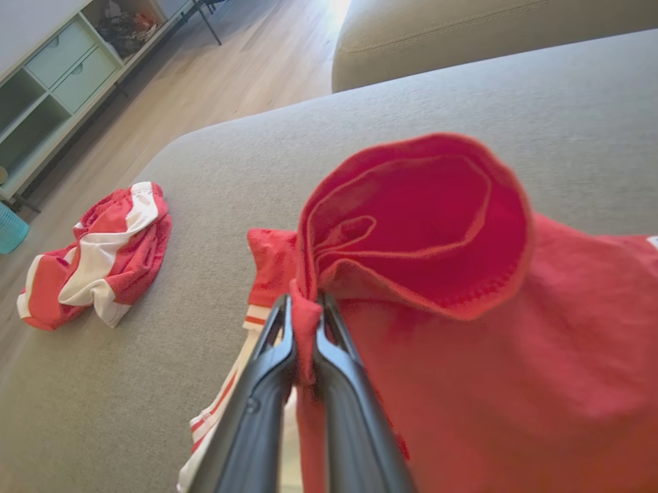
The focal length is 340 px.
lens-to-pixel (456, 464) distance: 13.2 cm
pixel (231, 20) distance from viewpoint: 217.6 cm
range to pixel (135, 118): 186.9 cm
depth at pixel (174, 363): 24.6 cm
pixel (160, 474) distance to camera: 20.7 cm
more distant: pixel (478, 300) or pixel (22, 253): pixel (22, 253)
